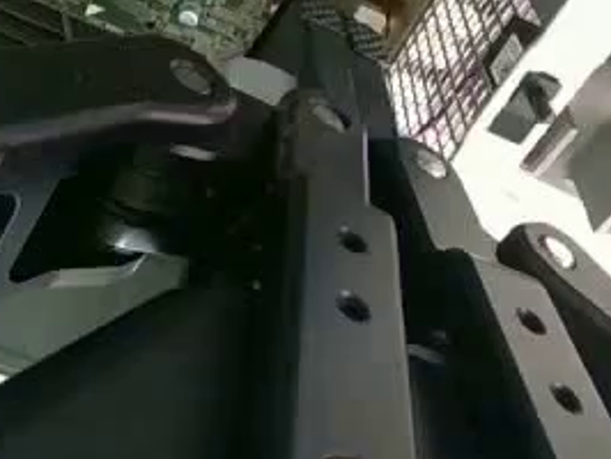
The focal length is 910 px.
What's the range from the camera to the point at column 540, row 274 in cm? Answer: approx. 12.2 cm
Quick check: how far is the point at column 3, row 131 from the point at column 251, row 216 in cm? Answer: approx. 3.4 cm
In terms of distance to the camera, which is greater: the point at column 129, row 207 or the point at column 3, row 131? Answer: the point at column 129, row 207
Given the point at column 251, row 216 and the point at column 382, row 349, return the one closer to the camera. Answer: the point at column 382, row 349
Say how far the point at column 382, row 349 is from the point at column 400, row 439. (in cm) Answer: approx. 1.1 cm
